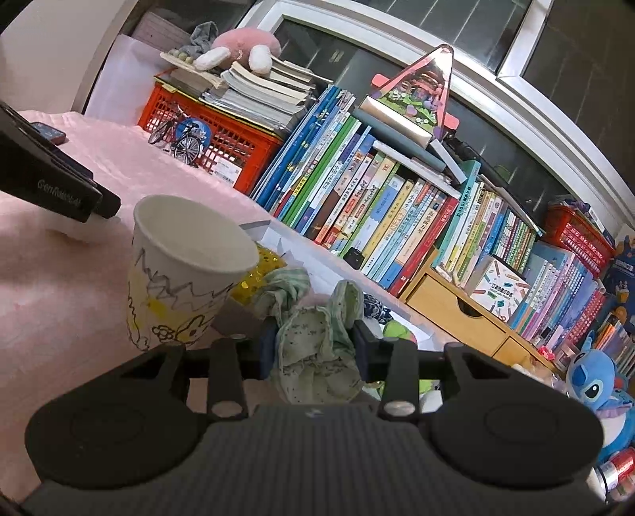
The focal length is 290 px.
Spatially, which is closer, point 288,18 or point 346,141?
point 346,141

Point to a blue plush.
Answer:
(595, 381)

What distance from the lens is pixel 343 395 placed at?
0.117m

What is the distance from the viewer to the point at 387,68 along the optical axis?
2.351 ft

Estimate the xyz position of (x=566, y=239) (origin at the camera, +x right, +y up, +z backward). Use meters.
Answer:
(0.602, 0.030, -0.514)

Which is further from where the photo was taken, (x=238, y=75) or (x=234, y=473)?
(x=238, y=75)

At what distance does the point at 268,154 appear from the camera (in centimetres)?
55.9

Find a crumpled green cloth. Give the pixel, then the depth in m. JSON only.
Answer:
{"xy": [318, 349], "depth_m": 0.118}

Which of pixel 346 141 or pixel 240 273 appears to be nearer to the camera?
pixel 240 273

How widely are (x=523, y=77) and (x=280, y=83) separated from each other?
675 mm

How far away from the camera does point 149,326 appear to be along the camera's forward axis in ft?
0.477

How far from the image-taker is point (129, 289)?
14.4cm

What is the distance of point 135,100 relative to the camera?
559 millimetres

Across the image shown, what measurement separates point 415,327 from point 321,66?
2.699ft

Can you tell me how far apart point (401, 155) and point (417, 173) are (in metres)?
0.046

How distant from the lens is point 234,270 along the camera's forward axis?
0.142 meters

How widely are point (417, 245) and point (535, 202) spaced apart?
512 millimetres

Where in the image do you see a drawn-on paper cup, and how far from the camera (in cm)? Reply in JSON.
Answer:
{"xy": [187, 262], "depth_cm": 12.6}

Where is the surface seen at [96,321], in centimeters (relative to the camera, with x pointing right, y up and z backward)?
(-14.6, -4.6, -15.6)

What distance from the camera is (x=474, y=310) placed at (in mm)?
541
